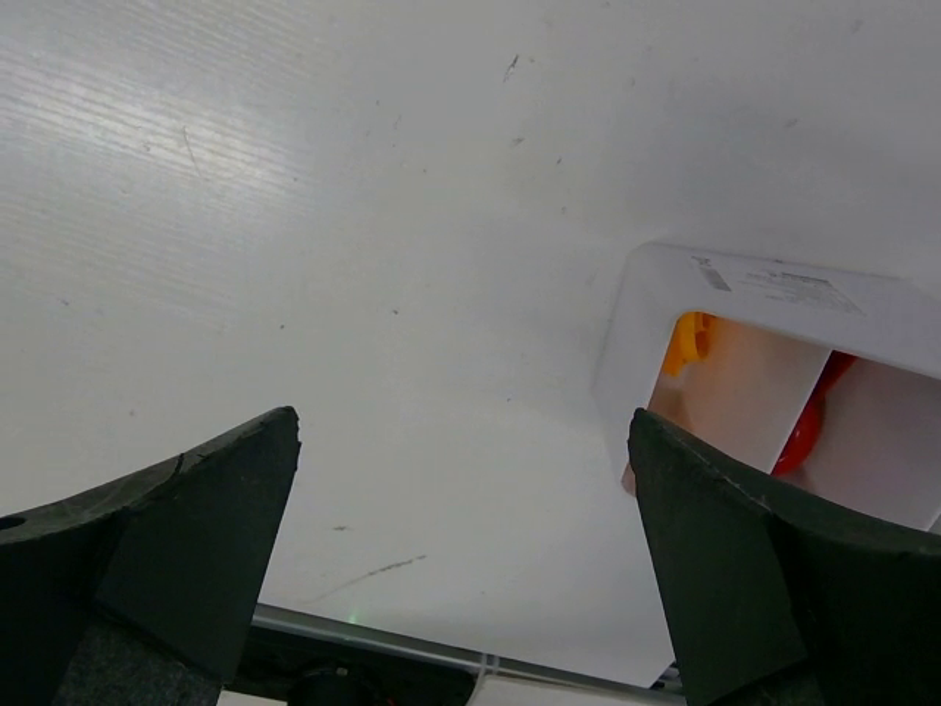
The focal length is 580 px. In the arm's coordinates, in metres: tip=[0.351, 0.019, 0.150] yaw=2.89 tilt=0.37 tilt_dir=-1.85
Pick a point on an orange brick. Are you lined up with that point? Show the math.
Orange brick: pixel (685, 344)
Going straight down, the gripper lands at: (470, 247)
Error right in the image ≈ 0.103 m
Error up in the image ≈ -0.043 m
Image right, in the arm's axes = (cos(yaw), sin(yaw)) = (cos(2.89), sin(2.89)) = (-0.969, 0.249)
Image up, in the arm's axes = (-sin(yaw), cos(yaw)) = (-0.249, -0.969)
Move = error right × image right + error up × image up = 0.103 × (-0.969, 0.249) + (-0.043) × (-0.249, -0.969) = (-0.089, 0.067) m
New position = tip + move = (0.351, 0.019) + (-0.089, 0.067) = (0.262, 0.086) m
Length of the move = √((-0.089)² + 0.067²) = 0.111 m
Lined up (within 0.02 m)? 0.111 ≥ 0.02, so no
